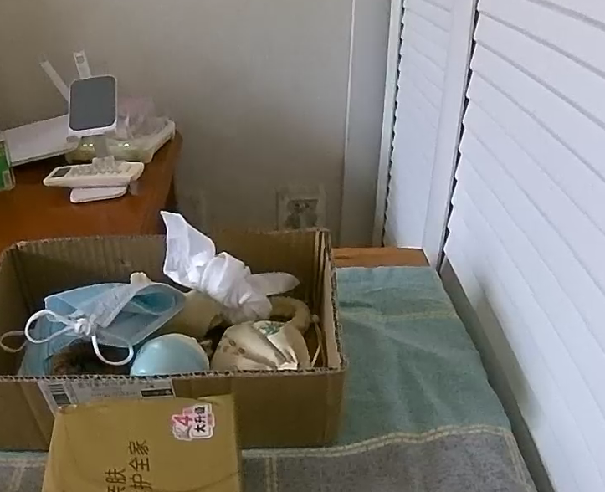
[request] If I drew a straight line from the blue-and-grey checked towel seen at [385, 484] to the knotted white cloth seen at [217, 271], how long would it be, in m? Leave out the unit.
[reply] 0.164
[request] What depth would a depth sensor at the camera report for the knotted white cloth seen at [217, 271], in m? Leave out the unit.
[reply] 0.386
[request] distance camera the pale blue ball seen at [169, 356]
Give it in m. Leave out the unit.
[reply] 0.340
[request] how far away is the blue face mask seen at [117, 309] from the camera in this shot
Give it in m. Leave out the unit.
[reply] 0.348
